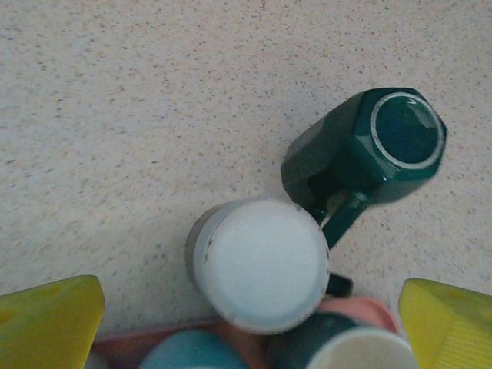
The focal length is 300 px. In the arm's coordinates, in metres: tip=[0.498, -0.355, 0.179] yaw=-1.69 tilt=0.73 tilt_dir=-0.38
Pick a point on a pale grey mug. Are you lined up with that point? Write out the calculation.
Pale grey mug: at (261, 262)
Where the gripper would land if lowered straight down: (225, 279)
Gap right in the picture ≈ 0.018 m
Gap up in the picture ≈ 0.008 m
Picture right, in the arm's axes = (cos(yaw), sin(yaw)) = (cos(-1.69), sin(-1.69)) = (-0.119, -0.993)
Picture up, in the arm's axes = (-sin(yaw), cos(yaw)) = (0.993, -0.119)
Move = gap right · picture right + gap up · picture up = 0.018 · (-0.119, -0.993) + 0.008 · (0.993, -0.119) = (0.006, -0.019) m
Target = tip + move = (0.498, -0.355) + (0.006, -0.019) = (0.504, -0.374) m
Distance to move = √(0.006² + (-0.019)²) = 0.01992 m
Lined up (within 0.02 m)? 0.01992 < 0.02, so yes
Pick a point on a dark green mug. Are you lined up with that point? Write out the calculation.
Dark green mug: at (384, 147)
Where the gripper would land if lowered straight down: (225, 279)
Gap right in the picture ≈ 0.086 m
Gap up in the picture ≈ 0.071 m
Picture right, in the arm's axes = (cos(yaw), sin(yaw)) = (cos(-1.69), sin(-1.69)) = (-0.119, -0.993)
Picture up, in the arm's axes = (-sin(yaw), cos(yaw)) = (0.993, -0.119)
Move = gap right · picture right + gap up · picture up = 0.086 · (-0.119, -0.993) + 0.071 · (0.993, -0.119) = (0.060, -0.094) m
Target = tip + move = (0.498, -0.355) + (0.060, -0.094) = (0.558, -0.449) m
Distance to move = √(0.060² + (-0.094)²) = 0.112 m
Lined up (within 0.02 m)? 0.112 ≥ 0.02, so no
